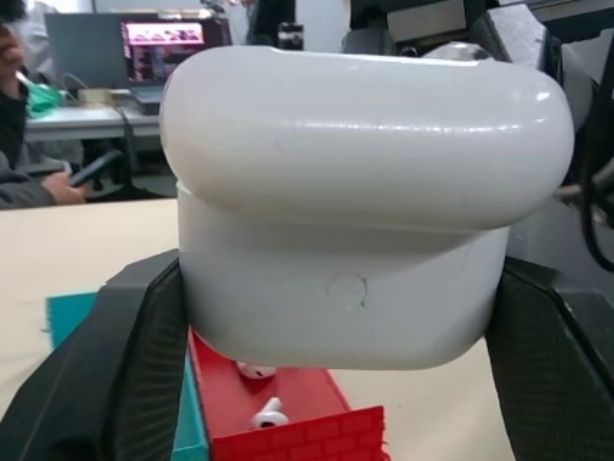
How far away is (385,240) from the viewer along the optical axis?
83 mm

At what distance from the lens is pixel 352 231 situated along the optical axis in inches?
3.26

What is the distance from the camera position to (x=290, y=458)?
0.736ft

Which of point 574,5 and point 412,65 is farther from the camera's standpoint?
point 574,5

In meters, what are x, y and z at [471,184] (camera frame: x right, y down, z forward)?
(0.021, -0.006, 0.072)

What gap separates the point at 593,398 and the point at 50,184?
99.0cm

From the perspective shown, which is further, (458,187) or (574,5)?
(574,5)

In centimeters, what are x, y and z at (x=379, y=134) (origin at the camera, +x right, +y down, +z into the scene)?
(0.9, -1.2, 7.1)

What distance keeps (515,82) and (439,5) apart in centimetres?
9.6

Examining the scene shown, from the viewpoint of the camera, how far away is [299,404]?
28.3 centimetres

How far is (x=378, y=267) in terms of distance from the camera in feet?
0.276

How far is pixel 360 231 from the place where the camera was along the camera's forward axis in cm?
8.3

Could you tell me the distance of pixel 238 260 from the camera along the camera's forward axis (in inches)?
3.37

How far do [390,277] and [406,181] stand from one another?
0.059 ft

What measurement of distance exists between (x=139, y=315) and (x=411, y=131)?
1.67 inches

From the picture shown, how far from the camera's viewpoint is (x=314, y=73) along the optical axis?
0.076m

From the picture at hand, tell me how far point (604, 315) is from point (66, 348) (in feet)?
0.221

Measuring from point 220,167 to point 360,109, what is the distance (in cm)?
1.9

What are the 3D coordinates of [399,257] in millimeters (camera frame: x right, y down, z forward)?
(14, 4, 83)

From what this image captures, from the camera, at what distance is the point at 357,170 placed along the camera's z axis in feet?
0.235
